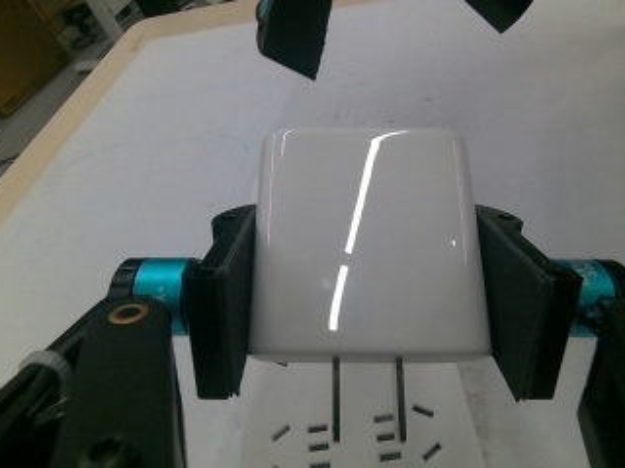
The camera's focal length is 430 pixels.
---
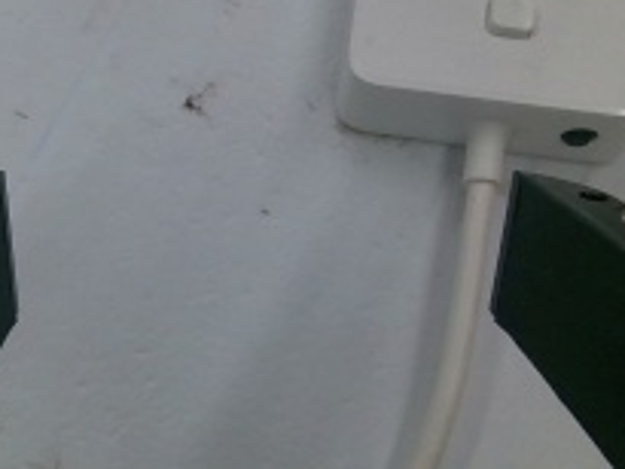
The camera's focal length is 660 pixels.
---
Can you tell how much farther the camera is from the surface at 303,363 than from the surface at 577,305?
3.7 inches
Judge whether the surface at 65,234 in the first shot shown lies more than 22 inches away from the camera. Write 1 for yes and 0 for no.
0
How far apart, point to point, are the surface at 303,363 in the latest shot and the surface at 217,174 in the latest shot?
2.5 inches
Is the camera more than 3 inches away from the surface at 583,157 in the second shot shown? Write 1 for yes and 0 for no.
1
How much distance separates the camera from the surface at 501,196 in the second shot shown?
8.2 inches
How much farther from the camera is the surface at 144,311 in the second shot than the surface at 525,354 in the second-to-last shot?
4.6 inches
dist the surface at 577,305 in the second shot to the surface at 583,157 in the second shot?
4.8 inches
